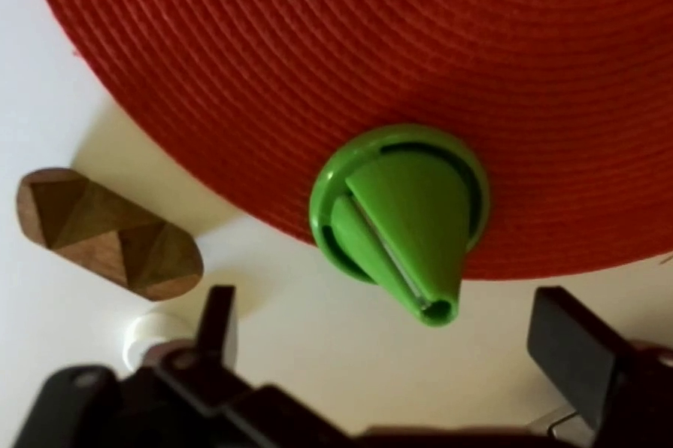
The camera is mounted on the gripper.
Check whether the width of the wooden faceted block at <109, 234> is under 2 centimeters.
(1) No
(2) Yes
(1) No
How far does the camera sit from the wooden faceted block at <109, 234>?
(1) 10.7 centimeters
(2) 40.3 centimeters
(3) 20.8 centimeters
(3) 20.8 centimeters
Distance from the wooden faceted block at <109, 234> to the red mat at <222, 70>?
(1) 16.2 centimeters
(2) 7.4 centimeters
(2) 7.4 centimeters
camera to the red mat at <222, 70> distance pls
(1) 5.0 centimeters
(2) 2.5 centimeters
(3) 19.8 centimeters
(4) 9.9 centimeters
(3) 19.8 centimeters
